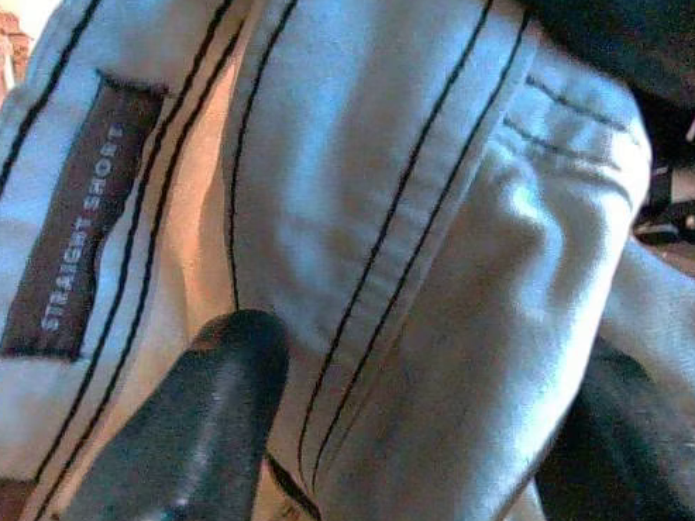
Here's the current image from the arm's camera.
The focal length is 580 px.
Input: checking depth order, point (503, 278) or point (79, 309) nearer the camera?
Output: point (503, 278)
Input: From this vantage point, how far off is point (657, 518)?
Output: approximately 5.6 cm
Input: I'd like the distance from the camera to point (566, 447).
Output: approximately 7.1 cm
